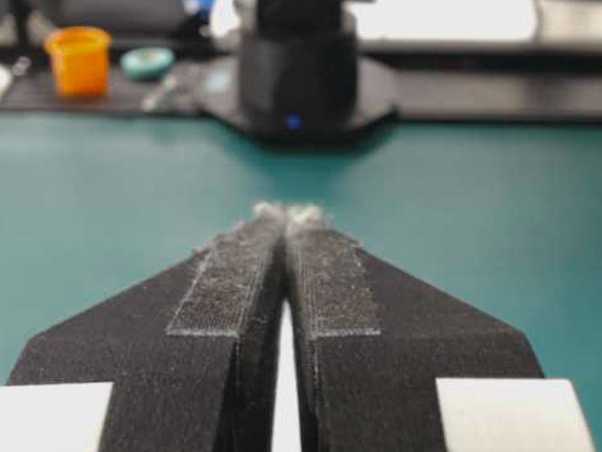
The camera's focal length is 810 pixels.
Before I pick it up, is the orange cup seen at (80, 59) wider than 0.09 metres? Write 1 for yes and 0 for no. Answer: 0
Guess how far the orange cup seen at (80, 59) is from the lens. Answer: 83.4 centimetres
